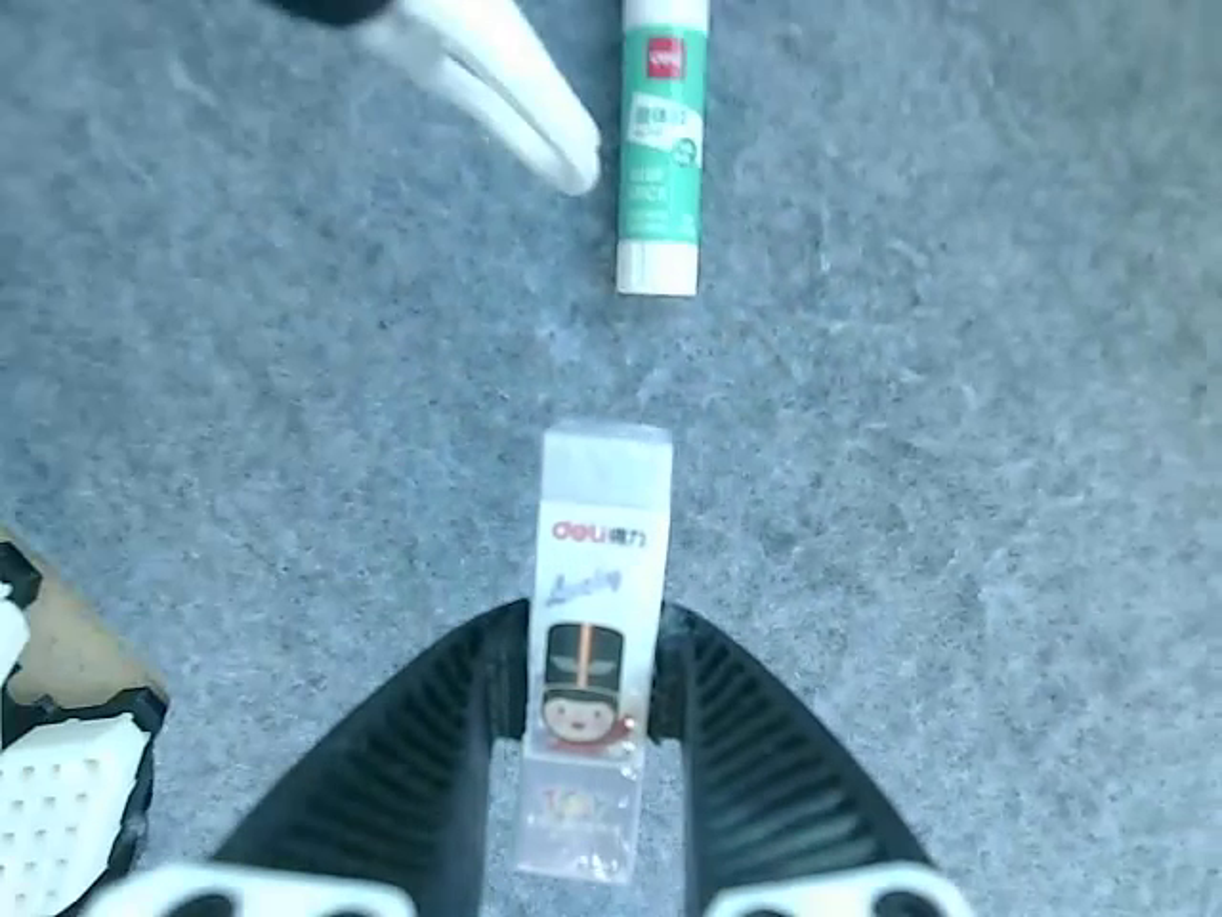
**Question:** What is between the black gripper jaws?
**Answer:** A slim, mostly white deli package with a cartoon face is between the jaws.

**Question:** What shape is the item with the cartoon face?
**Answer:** A long, narrow rectangle

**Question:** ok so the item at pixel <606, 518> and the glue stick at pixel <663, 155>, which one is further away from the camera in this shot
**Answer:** The glue stick

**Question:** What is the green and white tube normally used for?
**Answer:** Gluing paper together

